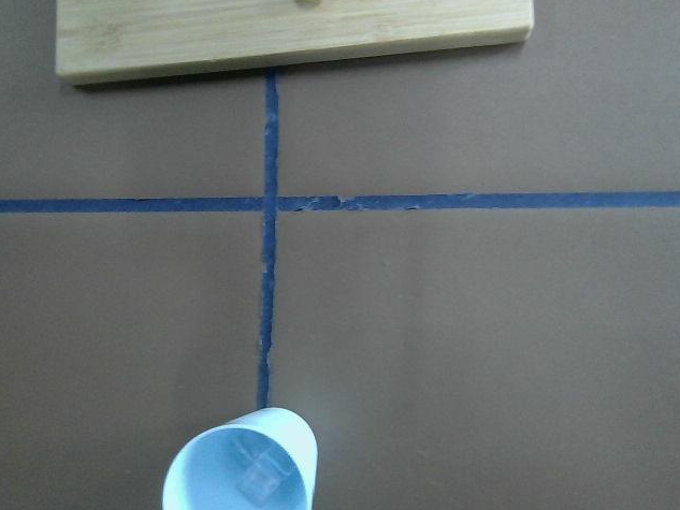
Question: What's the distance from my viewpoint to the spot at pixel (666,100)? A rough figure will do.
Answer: about 32 cm

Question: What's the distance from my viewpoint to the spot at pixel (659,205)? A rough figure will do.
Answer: about 31 cm

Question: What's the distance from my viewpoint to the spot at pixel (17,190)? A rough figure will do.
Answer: about 37 cm

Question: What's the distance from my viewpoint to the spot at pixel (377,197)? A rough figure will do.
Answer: about 34 cm

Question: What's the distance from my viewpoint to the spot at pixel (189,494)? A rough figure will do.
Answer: about 28 cm

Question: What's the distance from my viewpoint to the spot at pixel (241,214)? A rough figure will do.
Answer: about 35 cm

